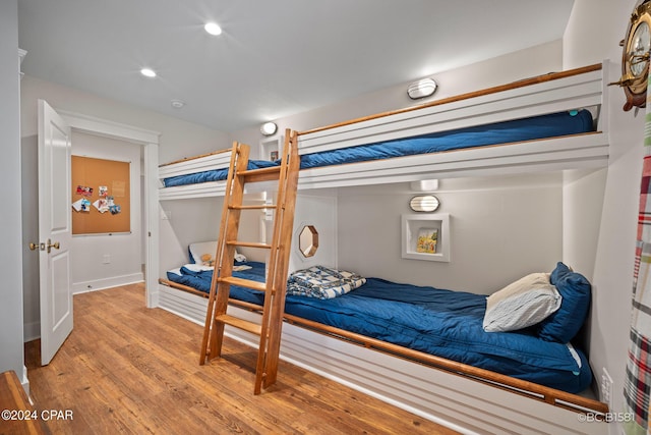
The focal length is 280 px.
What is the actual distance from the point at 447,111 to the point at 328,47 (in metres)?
1.23

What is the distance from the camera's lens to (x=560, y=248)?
2.18 meters

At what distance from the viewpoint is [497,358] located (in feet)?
4.64

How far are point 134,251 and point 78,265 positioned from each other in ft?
2.50

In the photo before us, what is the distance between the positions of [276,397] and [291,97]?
113 inches

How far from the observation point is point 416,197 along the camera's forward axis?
283cm

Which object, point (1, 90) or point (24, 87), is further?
point (24, 87)

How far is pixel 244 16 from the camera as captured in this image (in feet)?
6.13

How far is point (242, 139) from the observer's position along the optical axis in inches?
170

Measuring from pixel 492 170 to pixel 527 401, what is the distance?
110 cm

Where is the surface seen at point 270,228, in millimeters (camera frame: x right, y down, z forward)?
(-522, 105, 2633)

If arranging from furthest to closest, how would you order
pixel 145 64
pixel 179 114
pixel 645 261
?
1. pixel 179 114
2. pixel 145 64
3. pixel 645 261

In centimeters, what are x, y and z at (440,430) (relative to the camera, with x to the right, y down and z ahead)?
(62, 114, 150)

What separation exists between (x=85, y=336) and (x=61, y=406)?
1.17 m

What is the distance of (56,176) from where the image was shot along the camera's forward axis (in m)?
2.41

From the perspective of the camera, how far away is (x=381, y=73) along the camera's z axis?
2637 millimetres

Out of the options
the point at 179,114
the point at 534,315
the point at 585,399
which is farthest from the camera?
the point at 179,114

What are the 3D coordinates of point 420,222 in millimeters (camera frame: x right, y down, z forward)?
(971, 52, 2855)

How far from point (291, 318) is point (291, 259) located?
0.55 meters

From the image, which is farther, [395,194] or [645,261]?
[395,194]

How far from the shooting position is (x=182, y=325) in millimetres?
2955

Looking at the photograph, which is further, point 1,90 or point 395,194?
point 395,194

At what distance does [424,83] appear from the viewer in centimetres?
265
